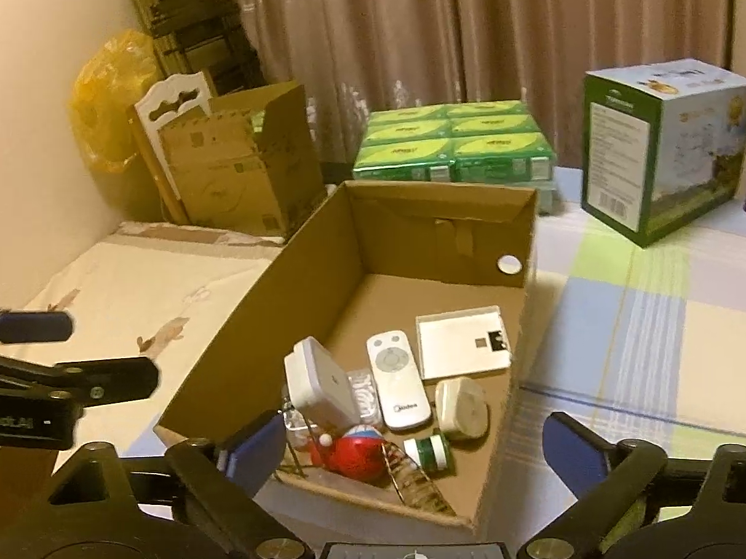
Which edge of the image, left or right, should be trimmed inward to remove the cream plug @ (x=460, y=405) while keeping the white plug adapter @ (x=317, y=381)?
Answer: right
Which would a vertical shutter slit moving right-to-left across the frame expose last, the white plug adapter @ (x=317, y=381) or the cream plug @ (x=460, y=405)?
Answer: the white plug adapter
